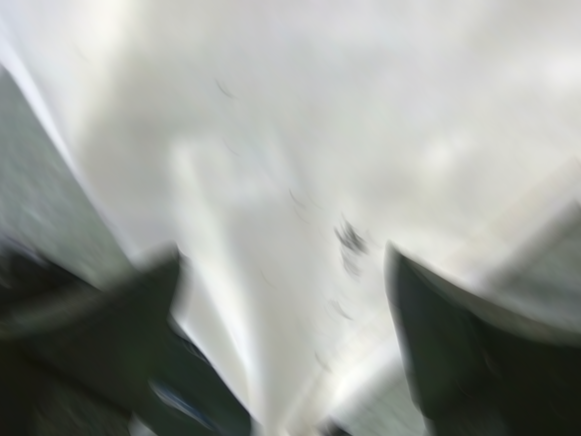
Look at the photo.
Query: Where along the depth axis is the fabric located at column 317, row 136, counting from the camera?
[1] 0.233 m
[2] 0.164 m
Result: [1] 0.233 m
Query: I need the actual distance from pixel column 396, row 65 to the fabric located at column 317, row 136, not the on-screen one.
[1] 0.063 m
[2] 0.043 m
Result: [1] 0.063 m
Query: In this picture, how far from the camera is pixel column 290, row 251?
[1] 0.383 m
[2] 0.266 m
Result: [2] 0.266 m
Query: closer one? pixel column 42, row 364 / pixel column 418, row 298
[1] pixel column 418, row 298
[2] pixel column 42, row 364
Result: [2] pixel column 42, row 364
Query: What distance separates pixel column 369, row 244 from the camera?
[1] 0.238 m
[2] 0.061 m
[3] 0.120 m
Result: [1] 0.238 m
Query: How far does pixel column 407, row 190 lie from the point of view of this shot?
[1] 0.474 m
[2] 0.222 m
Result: [2] 0.222 m
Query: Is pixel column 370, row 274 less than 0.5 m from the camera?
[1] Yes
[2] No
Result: [1] Yes
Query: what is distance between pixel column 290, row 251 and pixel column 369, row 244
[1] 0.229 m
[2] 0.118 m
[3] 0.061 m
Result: [3] 0.061 m
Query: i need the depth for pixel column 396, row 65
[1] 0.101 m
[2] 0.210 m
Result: [2] 0.210 m
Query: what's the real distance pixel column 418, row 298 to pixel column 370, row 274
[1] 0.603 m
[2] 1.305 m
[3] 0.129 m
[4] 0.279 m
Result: [3] 0.129 m
